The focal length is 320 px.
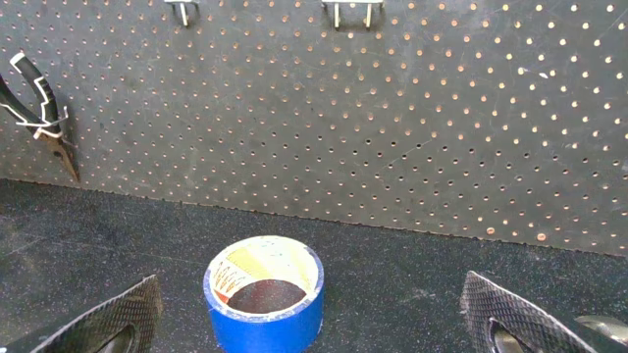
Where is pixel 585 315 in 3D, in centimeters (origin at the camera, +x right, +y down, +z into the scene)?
(23.5, 11.7, 27.5)

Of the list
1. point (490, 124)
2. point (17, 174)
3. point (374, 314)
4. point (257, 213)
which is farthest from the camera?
point (17, 174)

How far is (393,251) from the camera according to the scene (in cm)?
34.5

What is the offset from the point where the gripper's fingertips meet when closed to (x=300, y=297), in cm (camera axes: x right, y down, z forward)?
(-1.1, 7.6, 19.1)

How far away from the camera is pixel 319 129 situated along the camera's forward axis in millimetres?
346

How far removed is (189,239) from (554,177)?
0.39 metres

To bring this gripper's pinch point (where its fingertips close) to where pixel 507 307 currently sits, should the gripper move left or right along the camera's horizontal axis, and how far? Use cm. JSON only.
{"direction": "right", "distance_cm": 4.7}

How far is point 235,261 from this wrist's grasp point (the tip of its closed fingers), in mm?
194

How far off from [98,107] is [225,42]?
0.19 m

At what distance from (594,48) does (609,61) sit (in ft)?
0.06

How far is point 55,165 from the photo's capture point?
44.3 centimetres

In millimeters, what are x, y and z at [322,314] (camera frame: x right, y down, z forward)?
(8, 110, 263)

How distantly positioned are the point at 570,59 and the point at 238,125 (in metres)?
0.32

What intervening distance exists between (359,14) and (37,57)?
379mm

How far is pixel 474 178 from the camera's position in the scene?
1.094ft

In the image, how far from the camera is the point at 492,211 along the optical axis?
1.130 ft

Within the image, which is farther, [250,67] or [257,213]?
[257,213]

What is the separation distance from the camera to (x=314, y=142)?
353 millimetres

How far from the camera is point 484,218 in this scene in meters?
0.35

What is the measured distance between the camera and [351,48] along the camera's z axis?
304mm

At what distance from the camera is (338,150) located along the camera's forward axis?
1.153 feet

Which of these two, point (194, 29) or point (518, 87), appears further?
point (194, 29)

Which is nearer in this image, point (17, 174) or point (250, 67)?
point (250, 67)

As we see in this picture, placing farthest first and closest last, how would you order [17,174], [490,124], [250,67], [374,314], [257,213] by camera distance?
[17,174]
[257,213]
[250,67]
[490,124]
[374,314]

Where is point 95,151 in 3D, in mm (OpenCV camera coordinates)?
(-284, -37, 419)

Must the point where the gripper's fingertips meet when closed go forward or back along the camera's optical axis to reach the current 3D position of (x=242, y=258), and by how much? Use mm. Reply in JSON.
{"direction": "forward", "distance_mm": 184}

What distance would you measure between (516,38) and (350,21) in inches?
5.66
